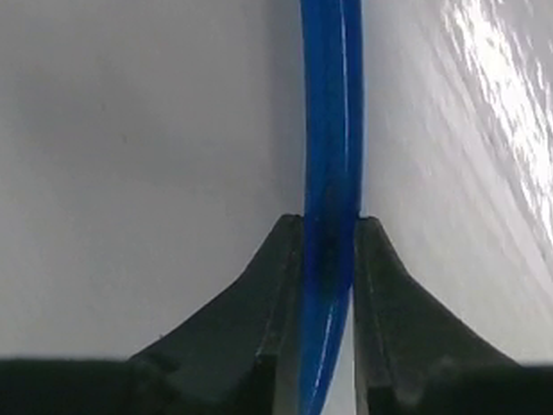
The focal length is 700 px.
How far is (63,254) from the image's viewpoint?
6.57 inches

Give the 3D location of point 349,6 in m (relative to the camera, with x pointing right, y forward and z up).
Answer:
(0.014, 0.129, 0.038)

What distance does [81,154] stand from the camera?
158 mm

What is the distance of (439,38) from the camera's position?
13.9cm

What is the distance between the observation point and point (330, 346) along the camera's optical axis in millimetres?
143

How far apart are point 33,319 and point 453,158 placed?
10.6 cm

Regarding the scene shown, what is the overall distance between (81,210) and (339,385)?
72 mm

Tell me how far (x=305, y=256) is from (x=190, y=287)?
4.1cm

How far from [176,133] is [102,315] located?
0.160 feet

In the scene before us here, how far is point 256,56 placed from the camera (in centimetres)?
14.5

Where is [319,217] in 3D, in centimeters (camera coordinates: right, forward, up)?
(0.9, 13.8, -0.2)

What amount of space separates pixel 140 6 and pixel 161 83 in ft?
0.054

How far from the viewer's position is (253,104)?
14.9 cm

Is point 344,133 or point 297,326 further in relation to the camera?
point 344,133

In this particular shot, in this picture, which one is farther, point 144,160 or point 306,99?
point 144,160

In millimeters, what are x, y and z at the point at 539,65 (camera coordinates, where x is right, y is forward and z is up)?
(55, 138, 30)

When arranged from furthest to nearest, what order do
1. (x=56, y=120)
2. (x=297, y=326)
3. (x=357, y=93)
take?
(x=56, y=120) → (x=357, y=93) → (x=297, y=326)

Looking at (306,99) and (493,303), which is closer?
(306,99)

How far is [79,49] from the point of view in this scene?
0.492 ft

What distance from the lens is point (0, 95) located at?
0.156 meters

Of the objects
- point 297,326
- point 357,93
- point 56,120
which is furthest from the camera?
point 56,120

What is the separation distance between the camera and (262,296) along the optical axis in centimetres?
9.9

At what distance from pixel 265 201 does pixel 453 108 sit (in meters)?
0.046
